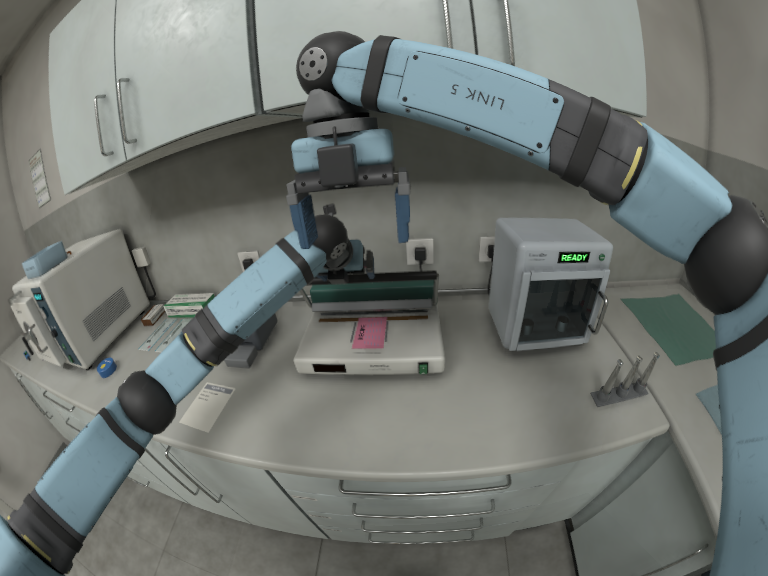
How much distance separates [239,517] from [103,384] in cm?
75.9

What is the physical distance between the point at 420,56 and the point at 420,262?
2.477ft

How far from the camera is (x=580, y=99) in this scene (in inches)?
5.67

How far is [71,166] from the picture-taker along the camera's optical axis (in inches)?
19.52

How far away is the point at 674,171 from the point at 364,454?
23.78 inches

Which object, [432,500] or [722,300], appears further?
[432,500]

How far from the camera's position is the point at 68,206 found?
88.3 cm

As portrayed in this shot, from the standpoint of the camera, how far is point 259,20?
369mm

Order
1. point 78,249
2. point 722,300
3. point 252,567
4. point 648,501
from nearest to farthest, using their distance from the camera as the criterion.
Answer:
point 722,300 < point 648,501 < point 78,249 < point 252,567

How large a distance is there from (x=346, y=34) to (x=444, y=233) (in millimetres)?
729

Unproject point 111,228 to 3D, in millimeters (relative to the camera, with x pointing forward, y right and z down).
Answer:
(940, -1211, -265)

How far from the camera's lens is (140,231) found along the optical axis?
0.944 meters

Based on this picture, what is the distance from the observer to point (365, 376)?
2.317ft

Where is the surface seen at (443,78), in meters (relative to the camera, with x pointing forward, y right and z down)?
(0.178, 0.043, -0.150)

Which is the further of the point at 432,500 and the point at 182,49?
the point at 432,500

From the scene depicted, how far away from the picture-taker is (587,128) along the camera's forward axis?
149mm

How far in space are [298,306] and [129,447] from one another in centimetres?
76.9

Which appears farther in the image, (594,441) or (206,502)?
(206,502)

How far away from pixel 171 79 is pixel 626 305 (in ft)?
4.749

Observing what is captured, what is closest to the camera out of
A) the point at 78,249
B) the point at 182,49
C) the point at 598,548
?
the point at 182,49

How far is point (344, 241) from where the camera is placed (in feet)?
1.539

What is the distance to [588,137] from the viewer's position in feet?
0.499

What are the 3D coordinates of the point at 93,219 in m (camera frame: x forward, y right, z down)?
(0.919, -1.353, -0.319)
